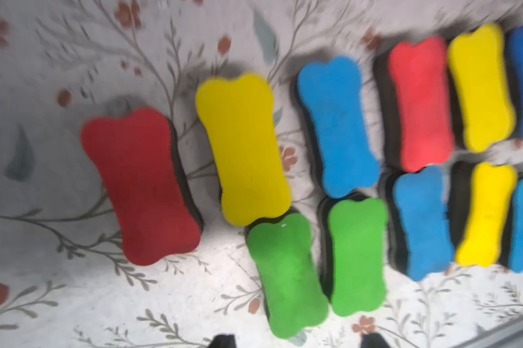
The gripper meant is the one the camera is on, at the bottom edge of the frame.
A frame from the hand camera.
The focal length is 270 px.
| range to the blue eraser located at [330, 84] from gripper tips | 0.118 meters |
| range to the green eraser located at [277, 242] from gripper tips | 0.061 meters |
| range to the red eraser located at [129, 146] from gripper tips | 0.107 meters |
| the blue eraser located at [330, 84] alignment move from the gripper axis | 0.019 meters right, 0.074 meters up |
